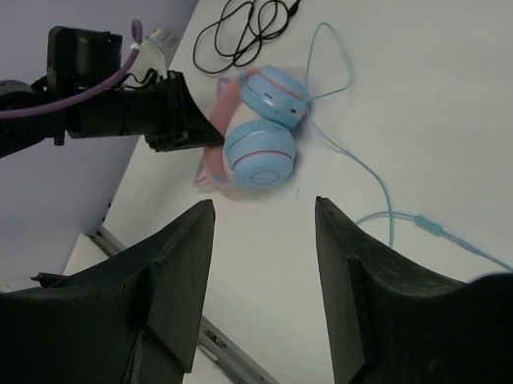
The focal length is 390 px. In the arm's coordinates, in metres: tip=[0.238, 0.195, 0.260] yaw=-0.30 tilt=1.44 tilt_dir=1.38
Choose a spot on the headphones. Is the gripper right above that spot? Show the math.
Headphones: pixel (261, 105)
Going straight down, the gripper lands at: (461, 294)
Gap right in the picture ≈ -0.142 m
Gap up in the picture ≈ 0.212 m
Picture right, in the arm's axes = (cos(yaw), sin(yaw)) = (cos(-0.30), sin(-0.30)) = (0.955, -0.296)
Picture up, in the arm's axes = (-sin(yaw), cos(yaw)) = (0.296, 0.955)
Move = gap right × picture right + gap up × picture up = -0.142 × (0.955, -0.296) + 0.212 × (0.296, 0.955) = (-0.073, 0.244) m
Target = tip + move = (0.238, 0.195) + (-0.073, 0.244) = (0.165, 0.439) m
Length of the move = √((-0.073)² + 0.244²) = 0.255 m
Lined up (within 0.02 m)? 0.255 ≥ 0.02, so no
